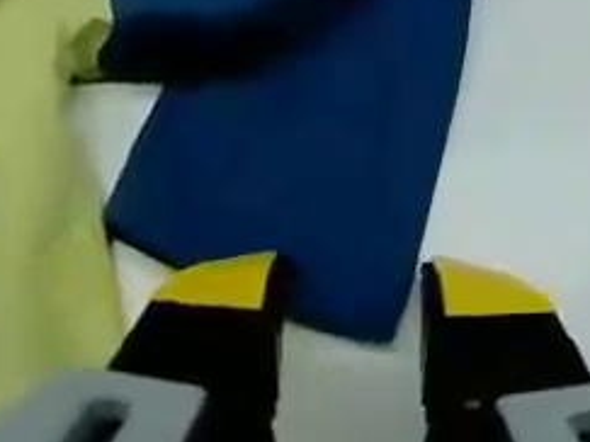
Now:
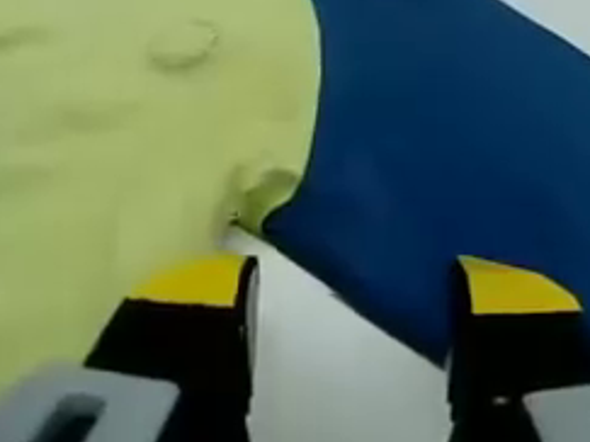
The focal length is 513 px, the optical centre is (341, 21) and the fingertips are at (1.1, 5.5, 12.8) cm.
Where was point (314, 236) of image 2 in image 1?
[139, 53]
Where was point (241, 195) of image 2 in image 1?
[68, 49]
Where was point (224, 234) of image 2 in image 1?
[70, 97]
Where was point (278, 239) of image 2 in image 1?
[111, 70]
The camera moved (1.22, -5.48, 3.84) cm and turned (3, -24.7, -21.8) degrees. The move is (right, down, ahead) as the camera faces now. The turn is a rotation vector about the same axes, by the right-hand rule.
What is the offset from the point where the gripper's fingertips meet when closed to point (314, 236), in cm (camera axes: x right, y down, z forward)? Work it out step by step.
Same point in image 1: (139, 53)
Lens distortion: too large to triangulate
Depth ≈ 14.1 cm
Right of the camera ≈ -0.8 cm
Down from the camera ≈ 6.3 cm
Offset = (right, down, depth) - fingertips = (-0.8, 6.3, 14.1) - (1.1, 5.5, 12.8) = (-1.9, 0.8, 1.3) cm
Between the fingers? maybe
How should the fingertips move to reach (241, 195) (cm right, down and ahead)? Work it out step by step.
Same point in image 1: (68, 49)
Lens distortion: too large to triangulate
Depth ≈ 15.2 cm
Right of the camera ≈ -3.1 cm
Down from the camera ≈ 5.5 cm
Offset = (right, down, depth) - fingertips = (-3.1, 5.5, 15.2) - (1.1, 5.5, 12.8) = (-4.2, 0.0, 2.4) cm
Between the fingers? no
